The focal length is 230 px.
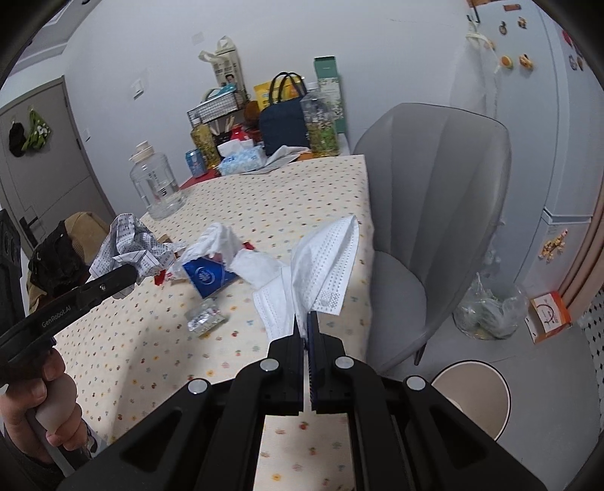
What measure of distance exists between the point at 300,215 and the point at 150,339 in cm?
31.3

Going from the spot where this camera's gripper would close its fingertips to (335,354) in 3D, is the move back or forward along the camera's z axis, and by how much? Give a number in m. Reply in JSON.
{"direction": "back", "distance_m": 0.042}

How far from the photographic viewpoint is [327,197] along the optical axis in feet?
1.418

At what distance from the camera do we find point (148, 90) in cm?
82.5

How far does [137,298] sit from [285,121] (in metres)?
0.643

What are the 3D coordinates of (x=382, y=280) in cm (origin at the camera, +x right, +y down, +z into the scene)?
(23.0, 6.1, 63.2)

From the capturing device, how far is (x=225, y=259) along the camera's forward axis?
27.0 cm

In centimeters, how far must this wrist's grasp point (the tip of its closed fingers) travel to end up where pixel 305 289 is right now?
2.1

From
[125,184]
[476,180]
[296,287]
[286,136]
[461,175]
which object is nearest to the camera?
[296,287]

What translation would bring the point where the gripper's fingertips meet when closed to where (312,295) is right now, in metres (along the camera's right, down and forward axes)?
(0.005, -0.015, 0.007)

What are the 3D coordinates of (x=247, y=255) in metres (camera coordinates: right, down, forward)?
(-0.068, -0.004, 0.284)

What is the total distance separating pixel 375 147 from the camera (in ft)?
1.904

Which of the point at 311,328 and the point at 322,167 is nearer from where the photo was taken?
the point at 311,328

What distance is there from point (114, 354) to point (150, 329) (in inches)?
3.23

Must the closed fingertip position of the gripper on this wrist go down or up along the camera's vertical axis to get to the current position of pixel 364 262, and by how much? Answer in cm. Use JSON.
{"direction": "up", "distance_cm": 3.2}

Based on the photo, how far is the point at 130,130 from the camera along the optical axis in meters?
0.999

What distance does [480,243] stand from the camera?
1.039 feet

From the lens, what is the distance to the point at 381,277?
641 mm

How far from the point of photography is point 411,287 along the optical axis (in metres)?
0.591

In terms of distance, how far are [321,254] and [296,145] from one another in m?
0.655

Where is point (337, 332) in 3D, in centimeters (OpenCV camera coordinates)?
(3.5, 7.2, 22.1)

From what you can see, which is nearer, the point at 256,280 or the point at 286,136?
the point at 256,280

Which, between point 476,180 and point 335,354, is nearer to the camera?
point 335,354

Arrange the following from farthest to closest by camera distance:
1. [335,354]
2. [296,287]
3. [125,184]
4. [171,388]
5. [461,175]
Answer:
[125,184] > [461,175] > [171,388] > [296,287] > [335,354]

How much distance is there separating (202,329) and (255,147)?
1.972 feet

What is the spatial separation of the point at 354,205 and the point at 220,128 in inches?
31.96

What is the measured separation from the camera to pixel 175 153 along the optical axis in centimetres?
110.0
